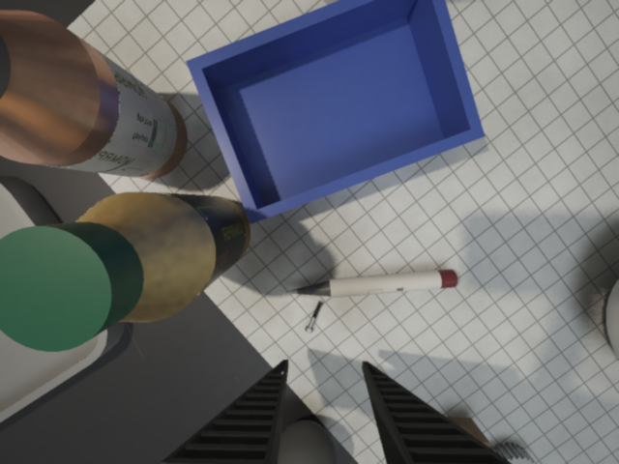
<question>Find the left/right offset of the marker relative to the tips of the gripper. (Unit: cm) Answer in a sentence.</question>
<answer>The lateral shift required before the jaws line up with the marker is 3.5 cm right.</answer>
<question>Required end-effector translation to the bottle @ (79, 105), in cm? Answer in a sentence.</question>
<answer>The gripper-frame move from the fingertips to the bottle @ (79, 105) is 8.8 cm left, 12.5 cm up and 5.7 cm back.</answer>
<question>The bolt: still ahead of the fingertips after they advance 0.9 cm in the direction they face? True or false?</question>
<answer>True</answer>
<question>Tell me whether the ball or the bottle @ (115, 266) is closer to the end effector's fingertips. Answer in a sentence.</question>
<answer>Comparing distances from the fingertips to the ball and to the bottle @ (115, 266), the shorter one belongs to the ball.</answer>
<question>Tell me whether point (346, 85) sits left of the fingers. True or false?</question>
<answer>False</answer>
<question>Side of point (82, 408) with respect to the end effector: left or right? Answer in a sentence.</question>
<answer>Measured against the claw, point (82, 408) lies left.</answer>
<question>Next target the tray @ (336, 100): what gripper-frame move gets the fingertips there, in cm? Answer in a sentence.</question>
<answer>Expressed in the hand's own frame, the displacement to the tray @ (336, 100) is 0.7 cm right, 15.6 cm up and 1.9 cm forward.</answer>
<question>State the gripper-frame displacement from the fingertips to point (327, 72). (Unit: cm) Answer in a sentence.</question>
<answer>In the tool frame, point (327, 72) is offset from the fingertips by 0.1 cm right, 17.2 cm up and 1.9 cm forward.</answer>
